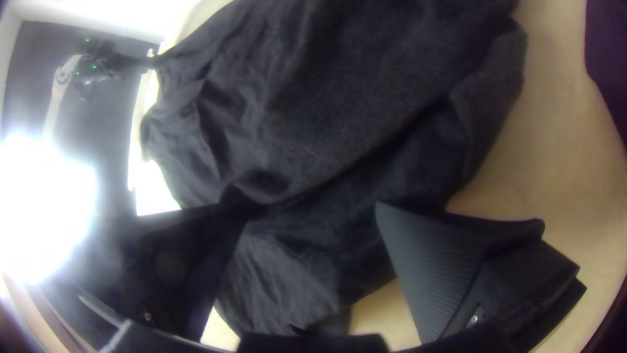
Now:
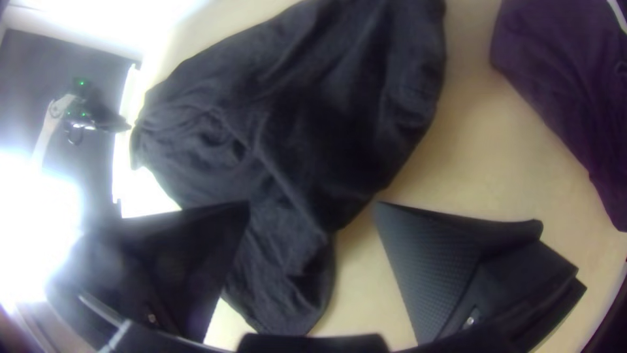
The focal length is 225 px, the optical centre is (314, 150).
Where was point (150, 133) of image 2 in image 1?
[158, 124]
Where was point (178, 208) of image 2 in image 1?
[179, 207]
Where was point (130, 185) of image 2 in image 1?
[142, 181]
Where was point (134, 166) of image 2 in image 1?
[145, 158]
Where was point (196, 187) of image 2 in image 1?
[196, 192]
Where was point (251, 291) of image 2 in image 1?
[249, 319]
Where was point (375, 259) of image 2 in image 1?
[399, 324]
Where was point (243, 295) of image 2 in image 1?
[240, 320]
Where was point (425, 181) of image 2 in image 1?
hidden
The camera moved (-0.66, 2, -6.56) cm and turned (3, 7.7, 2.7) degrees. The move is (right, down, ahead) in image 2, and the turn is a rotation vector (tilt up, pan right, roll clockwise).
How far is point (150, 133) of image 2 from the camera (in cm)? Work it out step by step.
Same point in image 1: (158, 124)
Lens distortion: too large to triangulate
Depth by eye ~ 39.4 cm
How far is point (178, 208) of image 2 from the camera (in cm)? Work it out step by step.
Same point in image 1: (179, 207)
Lens distortion: too large to triangulate
Depth by eye ~ 32.7 cm
